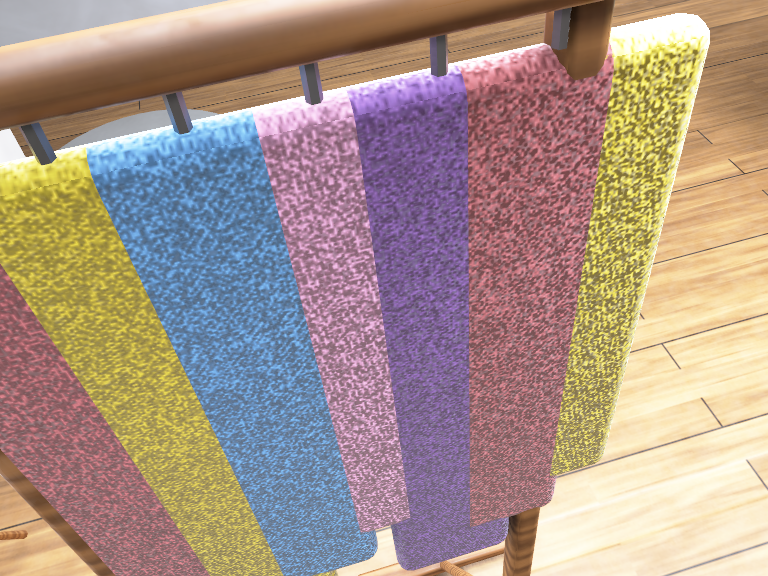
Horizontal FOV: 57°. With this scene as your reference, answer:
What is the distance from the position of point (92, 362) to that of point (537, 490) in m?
0.616

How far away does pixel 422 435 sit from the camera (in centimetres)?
77.0

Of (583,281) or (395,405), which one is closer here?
(583,281)

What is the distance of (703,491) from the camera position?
7.322ft

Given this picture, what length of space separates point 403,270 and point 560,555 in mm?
1829

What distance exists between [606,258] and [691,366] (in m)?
2.154

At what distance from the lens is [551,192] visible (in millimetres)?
570

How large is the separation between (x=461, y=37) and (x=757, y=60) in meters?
1.726

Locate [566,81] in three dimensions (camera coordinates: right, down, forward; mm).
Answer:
(130, -147, 499)

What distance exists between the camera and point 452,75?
19.14 inches

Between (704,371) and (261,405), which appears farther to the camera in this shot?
(704,371)

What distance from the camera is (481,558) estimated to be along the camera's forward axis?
2123 millimetres

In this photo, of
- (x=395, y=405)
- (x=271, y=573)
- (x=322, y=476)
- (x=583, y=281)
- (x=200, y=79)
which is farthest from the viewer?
(x=271, y=573)

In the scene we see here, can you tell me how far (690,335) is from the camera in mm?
2666

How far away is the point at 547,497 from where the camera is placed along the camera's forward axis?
964 mm

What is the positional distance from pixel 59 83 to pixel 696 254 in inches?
117.18

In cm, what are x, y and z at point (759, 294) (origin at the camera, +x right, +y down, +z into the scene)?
(148.8, 2.6, 277.5)

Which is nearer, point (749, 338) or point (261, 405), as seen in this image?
point (261, 405)

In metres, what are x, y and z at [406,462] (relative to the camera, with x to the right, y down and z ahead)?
(0.026, 0.199, 0.801)

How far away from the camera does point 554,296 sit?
2.178 ft

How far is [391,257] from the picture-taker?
0.573 m

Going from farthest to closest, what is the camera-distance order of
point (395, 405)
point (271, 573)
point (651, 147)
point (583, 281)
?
point (271, 573) > point (395, 405) > point (583, 281) > point (651, 147)

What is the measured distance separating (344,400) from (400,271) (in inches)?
6.68
